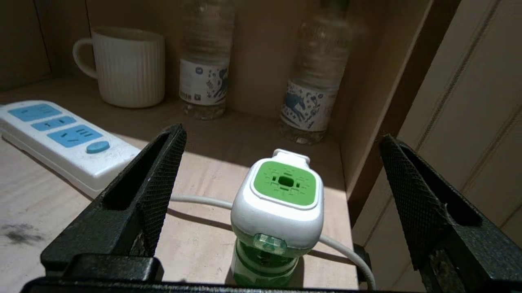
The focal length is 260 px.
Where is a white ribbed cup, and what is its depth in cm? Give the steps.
Position in the image: (129, 49)
Edges: (79, 67), (164, 67)
Size in the image = 164 - 79 = 85 px
True size ≈ 11.4 cm
Depth = focal length · true size / size in the image = 260 · 11.4 / 85 = 34.9 cm
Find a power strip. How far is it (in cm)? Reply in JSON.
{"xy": [76, 149], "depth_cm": 22.8}
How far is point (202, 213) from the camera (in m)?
0.220
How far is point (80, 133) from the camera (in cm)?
24.8
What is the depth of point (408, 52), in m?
0.196
